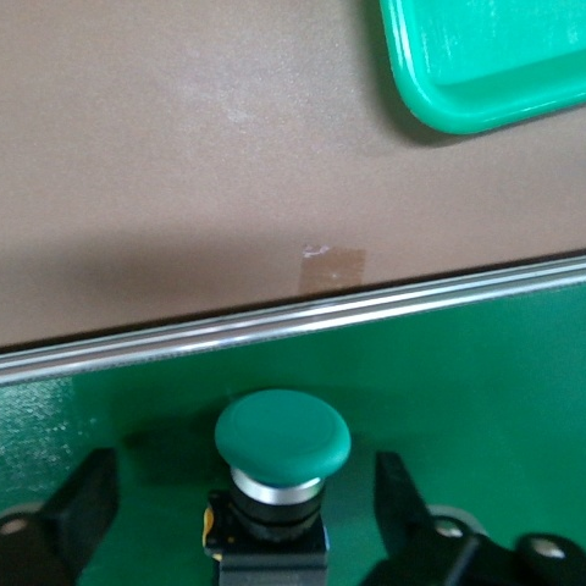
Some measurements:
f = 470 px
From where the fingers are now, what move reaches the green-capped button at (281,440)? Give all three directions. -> That's 1.1 centimeters to the right, 1.9 centimeters up and 2.1 centimeters back.
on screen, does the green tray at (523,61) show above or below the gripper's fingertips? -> The green tray at (523,61) appears above the gripper's fingertips in the shot.
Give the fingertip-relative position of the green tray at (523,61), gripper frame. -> It needs 11.8 centimeters to the right, 15.7 centimeters up and 6.0 centimeters forward.
